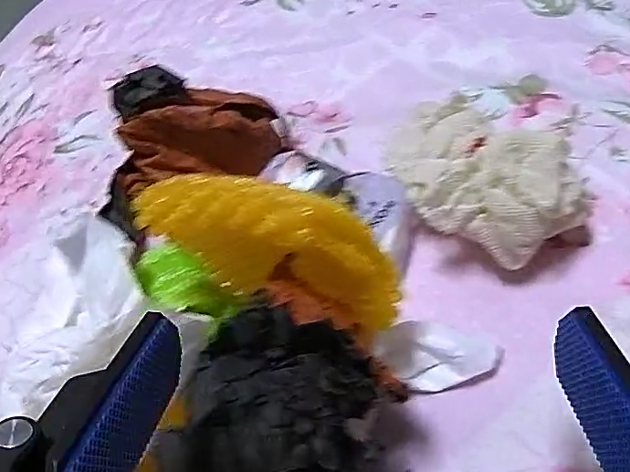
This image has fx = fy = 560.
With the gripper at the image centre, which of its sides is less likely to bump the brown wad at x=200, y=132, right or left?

right

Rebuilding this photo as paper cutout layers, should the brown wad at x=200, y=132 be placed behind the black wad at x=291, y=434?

yes

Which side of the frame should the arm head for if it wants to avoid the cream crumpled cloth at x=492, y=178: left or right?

left

